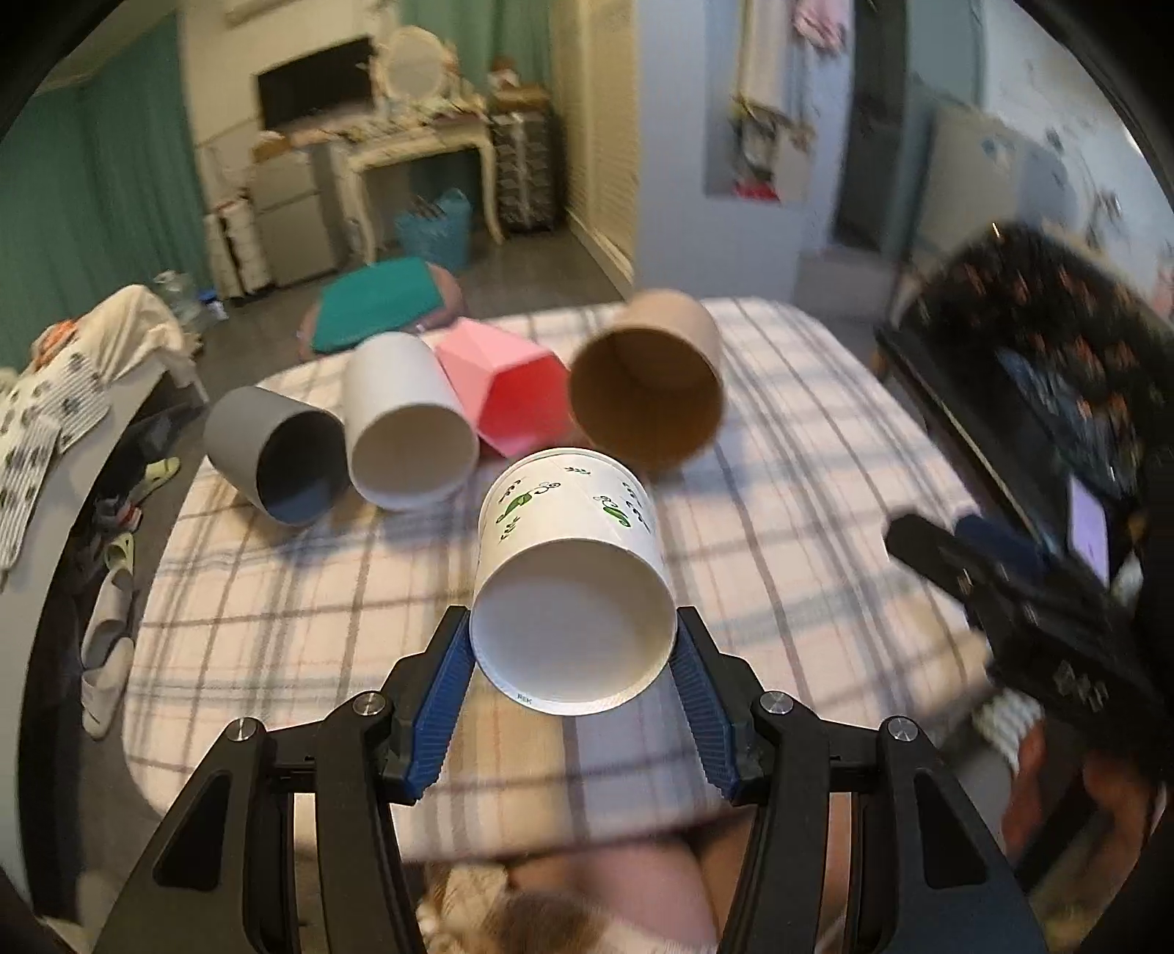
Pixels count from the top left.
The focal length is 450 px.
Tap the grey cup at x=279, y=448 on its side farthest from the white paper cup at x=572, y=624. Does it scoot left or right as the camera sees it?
right

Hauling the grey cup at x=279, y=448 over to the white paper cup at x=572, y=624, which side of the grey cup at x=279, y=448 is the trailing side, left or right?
left

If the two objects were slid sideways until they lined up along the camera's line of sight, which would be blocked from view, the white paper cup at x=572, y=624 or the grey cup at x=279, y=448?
the grey cup

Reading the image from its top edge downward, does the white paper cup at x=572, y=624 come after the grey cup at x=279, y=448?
yes

